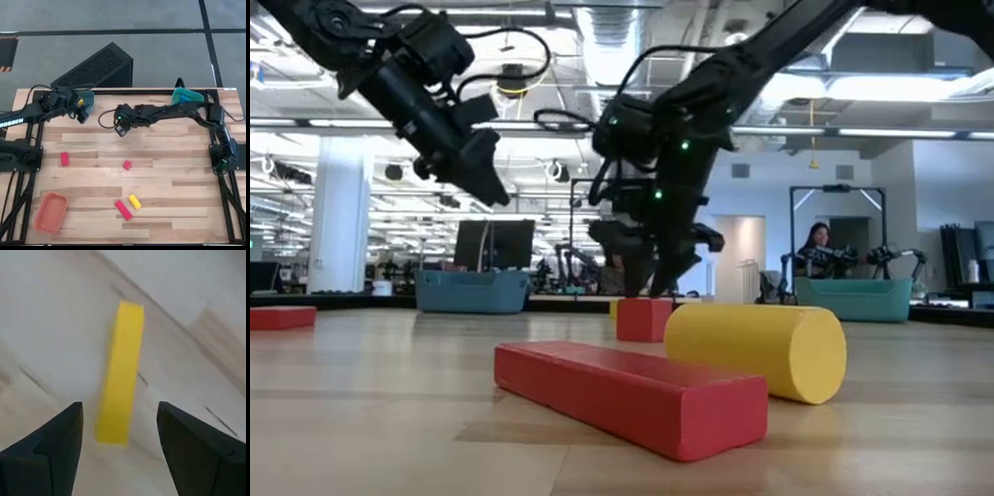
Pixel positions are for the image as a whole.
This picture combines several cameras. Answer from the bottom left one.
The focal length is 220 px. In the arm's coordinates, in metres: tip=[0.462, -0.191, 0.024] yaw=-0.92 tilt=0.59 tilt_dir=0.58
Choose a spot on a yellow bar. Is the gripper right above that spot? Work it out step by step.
Yellow bar: at (122, 373)
Where the gripper would land: (121, 411)
Error right in the picture: about 0.000 m
Error up in the picture: about 0.018 m
Picture right, in the arm's axes = (cos(yaw), sin(yaw)) = (cos(-0.92), sin(-0.92)) = (0.606, -0.796)
Picture up, in the arm's axes = (-sin(yaw), cos(yaw)) = (0.796, 0.606)
Move = error right * picture right + error up * picture up = 0.000 * (0.606, -0.796) + 0.018 * (0.796, 0.606) = (0.014, 0.011) m
Goal = tip + move = (0.462, -0.191) + (0.014, 0.011) = (0.476, -0.180) m
Length of the move = sqrt(0.014^2 + 0.011^2) = 0.018 m
Lined up (within 0.02 m)? 0.018 < 0.02, so yes
